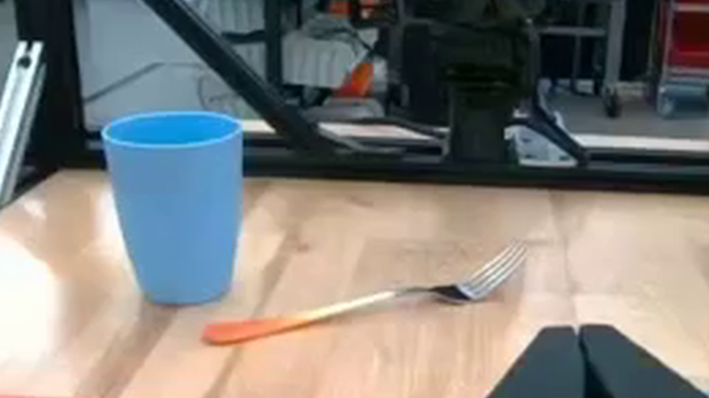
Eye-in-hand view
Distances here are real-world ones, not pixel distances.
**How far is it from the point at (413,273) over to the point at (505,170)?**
They're about 0.195 m apart.

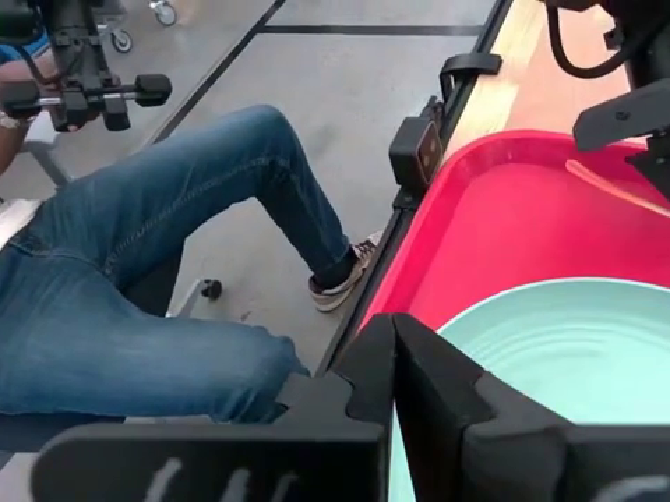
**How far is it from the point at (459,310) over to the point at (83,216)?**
They're about 0.464 m apart.

